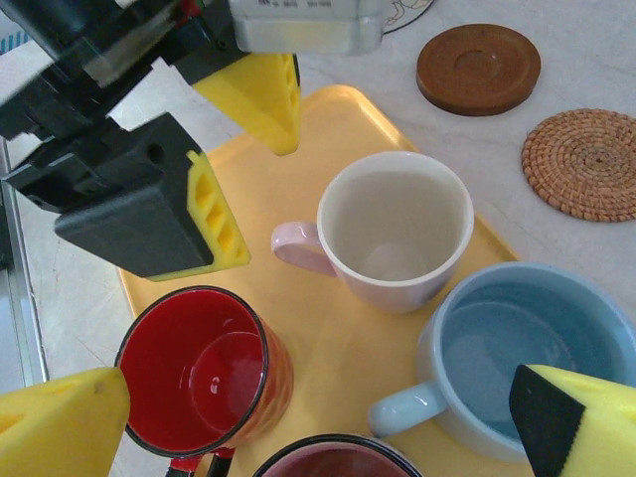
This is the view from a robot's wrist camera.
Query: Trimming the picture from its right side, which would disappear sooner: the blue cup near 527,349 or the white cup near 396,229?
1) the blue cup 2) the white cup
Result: 1) the blue cup
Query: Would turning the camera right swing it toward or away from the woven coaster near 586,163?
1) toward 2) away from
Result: 1) toward
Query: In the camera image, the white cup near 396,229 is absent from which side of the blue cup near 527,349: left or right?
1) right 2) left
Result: 1) right
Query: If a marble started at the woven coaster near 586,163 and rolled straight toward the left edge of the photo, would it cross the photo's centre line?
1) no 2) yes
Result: 2) yes
